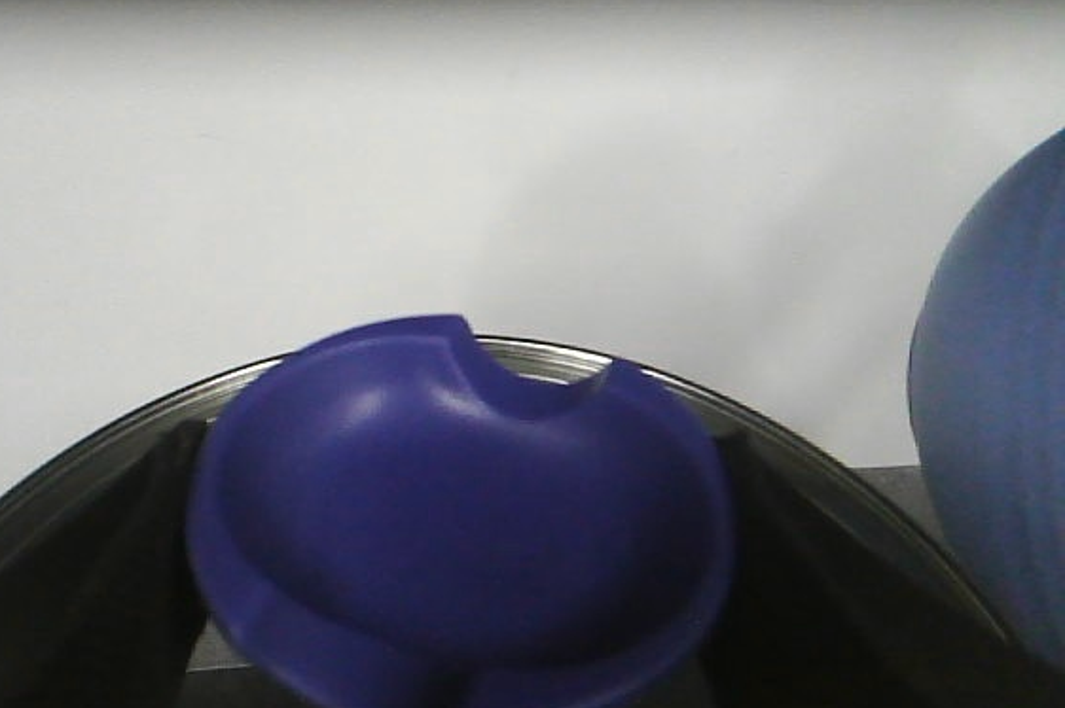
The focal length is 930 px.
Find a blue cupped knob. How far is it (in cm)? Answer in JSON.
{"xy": [434, 531], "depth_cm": 10.8}
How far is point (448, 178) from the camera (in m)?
0.415
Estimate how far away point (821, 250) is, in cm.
45.0
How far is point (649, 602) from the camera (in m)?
0.098
